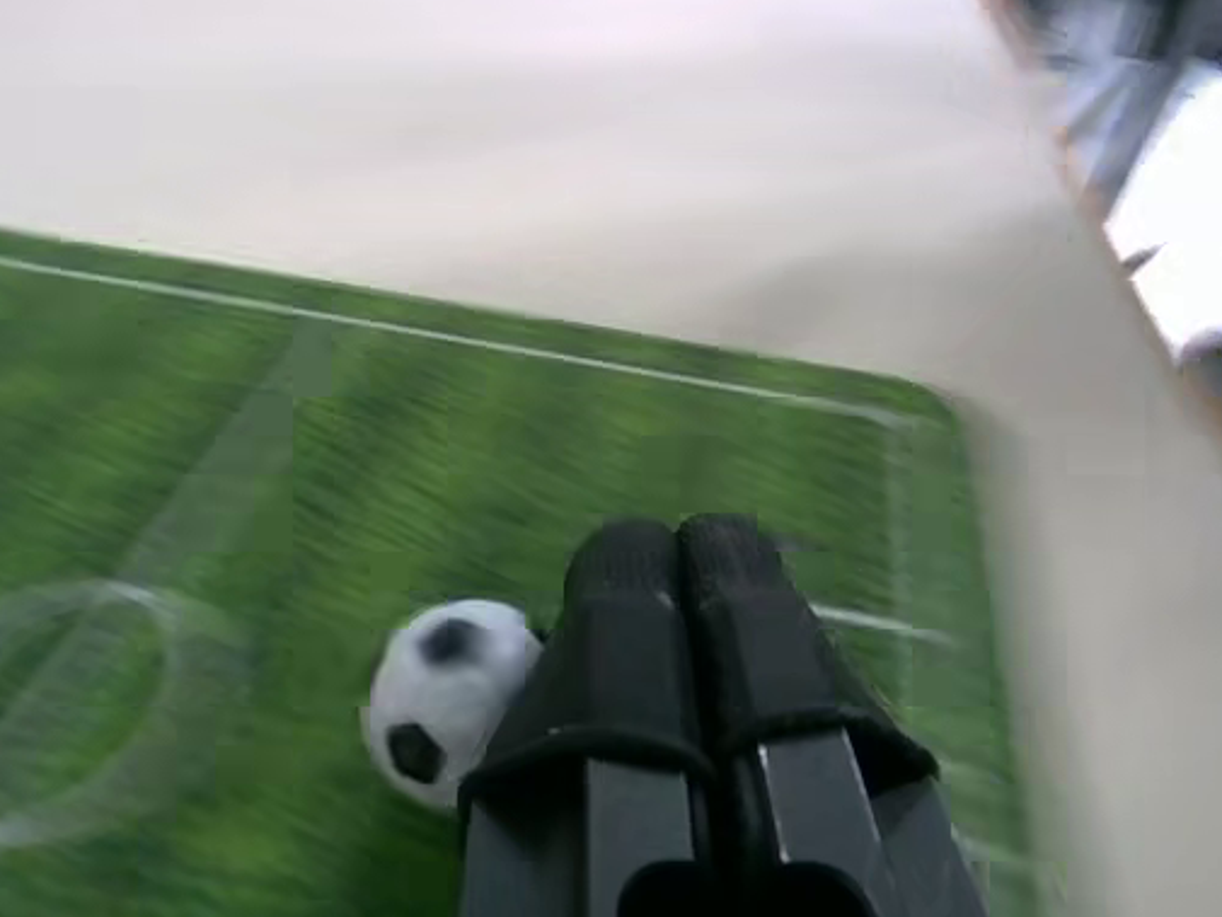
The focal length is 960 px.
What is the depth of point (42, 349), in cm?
18.4
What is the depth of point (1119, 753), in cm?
12.5
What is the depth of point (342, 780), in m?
0.117
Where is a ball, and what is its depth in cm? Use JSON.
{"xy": [453, 668], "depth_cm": 9.9}
